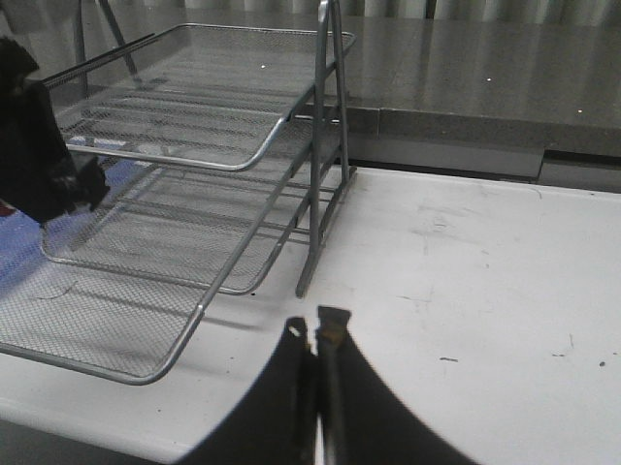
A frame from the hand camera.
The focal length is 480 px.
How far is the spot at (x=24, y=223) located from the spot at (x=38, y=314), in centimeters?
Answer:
17.7 centimeters
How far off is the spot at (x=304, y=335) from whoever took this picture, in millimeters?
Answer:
105 millimeters
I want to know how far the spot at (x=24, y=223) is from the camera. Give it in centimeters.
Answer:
60.1 centimeters
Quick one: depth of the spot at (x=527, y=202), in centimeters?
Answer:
63.1 centimeters
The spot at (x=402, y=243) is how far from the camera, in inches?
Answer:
22.1 inches
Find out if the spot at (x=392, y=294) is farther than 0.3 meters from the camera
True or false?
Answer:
true
